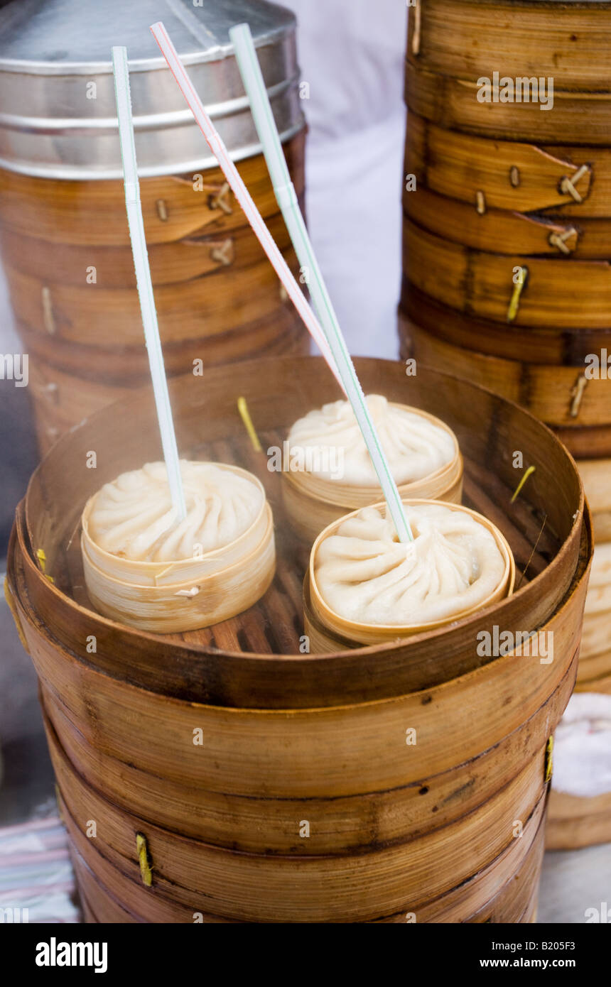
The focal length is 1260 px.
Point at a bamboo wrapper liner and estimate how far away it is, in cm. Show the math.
Position in the image: (180, 577)
Endpoints: (89, 595), (274, 562)
Size in pixels = √((274 − 89)² + (595 − 562)²) = 188 px
Actual size ≈ 7.9 cm
Distance = focal length × actual size / size in pixels = 1260 × 7.9 / 188 = 52.9 cm
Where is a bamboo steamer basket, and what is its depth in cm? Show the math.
Position in the image: (379, 634)
Endpoints: (306, 620), (511, 557)
Size in pixels = √((511 − 306)² + (620 − 557)²) = 214 px
Actual size ≈ 8.6 cm
Distance = focal length × actual size / size in pixels = 1260 × 8.6 / 214 = 50.6 cm
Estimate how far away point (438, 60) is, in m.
0.628
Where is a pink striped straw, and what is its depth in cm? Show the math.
Position in the image: (243, 195)
Endpoints: (154, 24), (344, 391)
Size in pixels = √((344 − 154)² + (391 − 24)²) = 413 px
Actual size ≈ 15.7 cm
Distance = focal length × actual size / size in pixels = 1260 × 15.7 / 413 = 47.9 cm
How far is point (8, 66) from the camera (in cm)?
60.8
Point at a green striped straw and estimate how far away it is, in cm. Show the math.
Position in the image: (312, 265)
Endpoints: (233, 28), (403, 541)
Size in pixels = √((403 − 233)² + (541 − 28)²) = 540 px
Actual size ≈ 20.0 cm
Distance = focal length × actual size / size in pixels = 1260 × 20.0 / 540 = 46.7 cm
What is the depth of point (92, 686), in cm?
49.1
